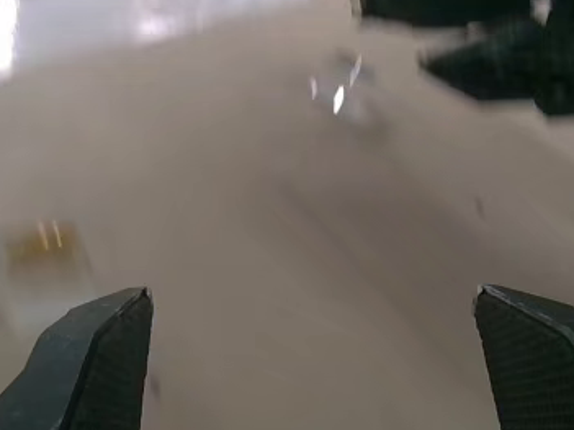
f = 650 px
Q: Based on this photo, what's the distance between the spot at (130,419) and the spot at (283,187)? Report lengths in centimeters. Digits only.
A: 18.8
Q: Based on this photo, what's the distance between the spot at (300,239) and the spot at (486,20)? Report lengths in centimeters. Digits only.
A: 12.5
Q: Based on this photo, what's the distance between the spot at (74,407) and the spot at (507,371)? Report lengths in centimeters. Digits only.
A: 6.0
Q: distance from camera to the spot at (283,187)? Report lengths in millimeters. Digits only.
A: 266
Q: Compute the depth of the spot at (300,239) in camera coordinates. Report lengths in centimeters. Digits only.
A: 24.7
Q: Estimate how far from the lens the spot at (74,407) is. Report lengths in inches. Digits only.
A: 2.5
